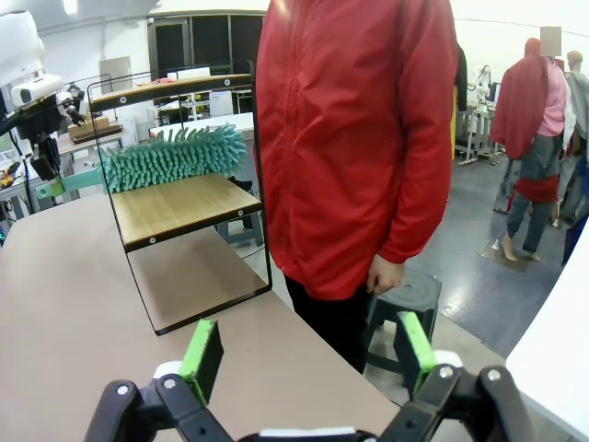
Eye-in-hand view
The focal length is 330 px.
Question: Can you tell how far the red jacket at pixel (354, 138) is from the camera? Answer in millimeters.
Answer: ~508 millimeters

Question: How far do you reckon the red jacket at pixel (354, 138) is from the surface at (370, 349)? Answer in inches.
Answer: ~43.8 inches

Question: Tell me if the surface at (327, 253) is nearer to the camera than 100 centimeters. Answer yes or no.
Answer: Yes

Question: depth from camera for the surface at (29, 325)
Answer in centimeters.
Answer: ~45.3 centimeters

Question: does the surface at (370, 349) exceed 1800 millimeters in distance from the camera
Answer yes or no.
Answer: No

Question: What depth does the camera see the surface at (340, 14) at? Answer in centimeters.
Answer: ~44.0 centimeters

